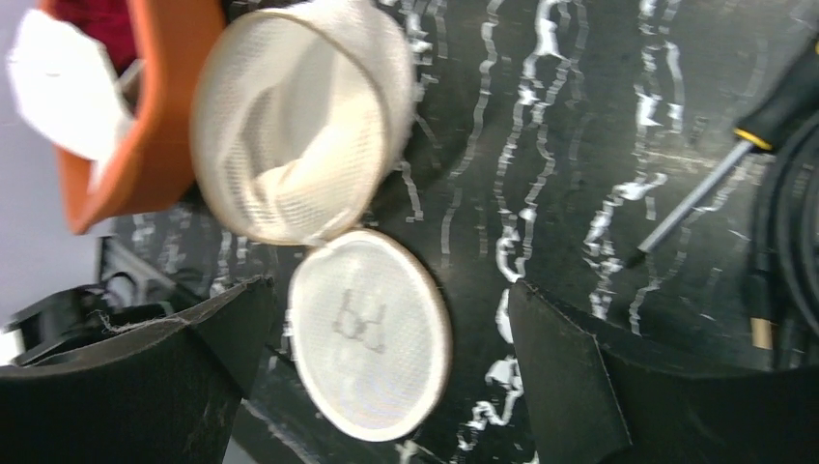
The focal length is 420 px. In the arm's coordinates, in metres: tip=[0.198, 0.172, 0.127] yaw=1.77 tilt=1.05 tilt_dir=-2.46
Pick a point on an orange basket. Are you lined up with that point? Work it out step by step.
Orange basket: at (146, 181)
Spot straight below the gripper: (527, 265)
Error right in the image ~ -0.361 m
Error up in the image ~ 0.075 m
Image right, in the arm's axes = (cos(yaw), sin(yaw)) = (cos(1.77), sin(1.77)) = (-0.198, 0.980)
Image up, in the arm's axes = (-sin(yaw), cos(yaw)) = (-0.980, -0.198)
Move = error right * image right + error up * image up = -0.361 * (-0.198, 0.980) + 0.075 * (-0.980, -0.198) = (-0.002, -0.369) m
Target = tip + move = (0.198, 0.172) + (-0.002, -0.369) = (0.196, -0.197) m
Length of the move = sqrt((-0.002)**2 + (-0.369)**2) = 0.369 m
Lined up (within 0.02 m)? 0.369 >= 0.02, so no
